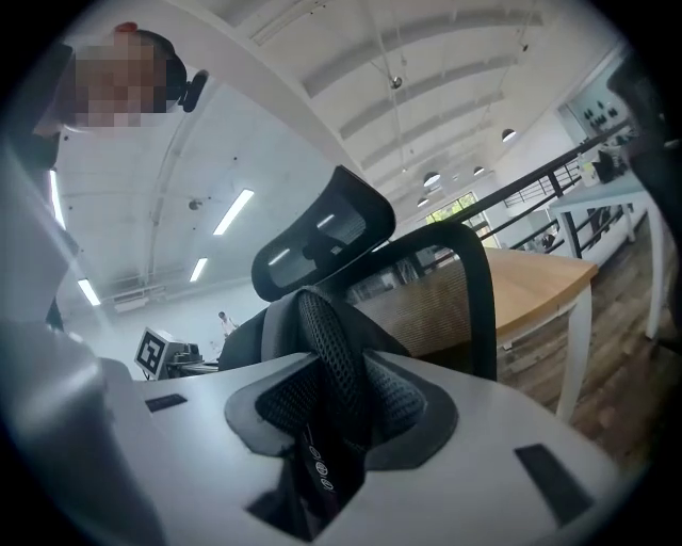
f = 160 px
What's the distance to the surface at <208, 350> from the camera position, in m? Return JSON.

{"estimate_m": 3.765}

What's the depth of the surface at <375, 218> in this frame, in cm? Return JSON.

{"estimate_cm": 22.7}

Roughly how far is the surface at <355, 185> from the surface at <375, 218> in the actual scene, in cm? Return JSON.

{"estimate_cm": 6.0}

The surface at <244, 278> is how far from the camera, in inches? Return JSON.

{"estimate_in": 228.5}

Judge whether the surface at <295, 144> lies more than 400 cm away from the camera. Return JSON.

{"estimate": false}

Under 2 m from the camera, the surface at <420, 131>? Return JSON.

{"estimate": false}

